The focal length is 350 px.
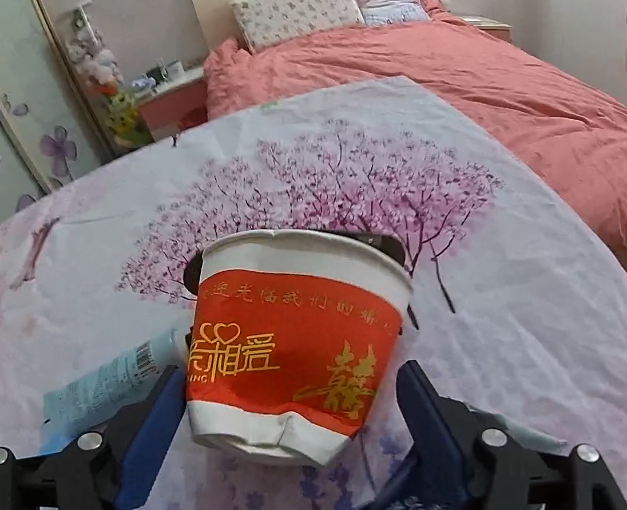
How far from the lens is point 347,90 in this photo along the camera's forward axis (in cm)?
35.5

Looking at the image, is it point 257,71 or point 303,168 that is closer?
point 303,168

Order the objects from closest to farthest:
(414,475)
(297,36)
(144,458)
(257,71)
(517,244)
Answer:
1. (144,458)
2. (414,475)
3. (517,244)
4. (257,71)
5. (297,36)

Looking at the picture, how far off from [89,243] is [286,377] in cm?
23.2

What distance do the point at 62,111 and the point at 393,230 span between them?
2.105 m

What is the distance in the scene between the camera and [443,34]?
4.647ft

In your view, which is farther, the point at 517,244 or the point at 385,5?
the point at 385,5

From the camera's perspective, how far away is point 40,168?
1.239 meters

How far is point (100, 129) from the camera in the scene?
6.193ft

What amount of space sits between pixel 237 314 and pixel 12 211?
4.955 ft

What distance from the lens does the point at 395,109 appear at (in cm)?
30.3

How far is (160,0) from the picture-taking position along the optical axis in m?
1.513

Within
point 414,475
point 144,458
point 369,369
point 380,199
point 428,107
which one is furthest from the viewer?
point 428,107

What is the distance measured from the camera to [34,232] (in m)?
0.296

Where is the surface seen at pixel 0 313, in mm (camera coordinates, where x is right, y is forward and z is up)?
(-272, 215, -46)

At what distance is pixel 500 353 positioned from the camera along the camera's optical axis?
13.3 cm

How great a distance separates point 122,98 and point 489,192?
2117 millimetres

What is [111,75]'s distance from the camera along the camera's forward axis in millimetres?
1596

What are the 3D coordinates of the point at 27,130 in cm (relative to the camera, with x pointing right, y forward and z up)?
(-130.0, 115.5, 60.7)

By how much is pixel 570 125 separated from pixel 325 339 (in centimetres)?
100.5

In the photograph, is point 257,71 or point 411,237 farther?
point 257,71

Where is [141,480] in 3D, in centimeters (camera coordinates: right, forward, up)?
(-4.2, 6.6, -5.5)
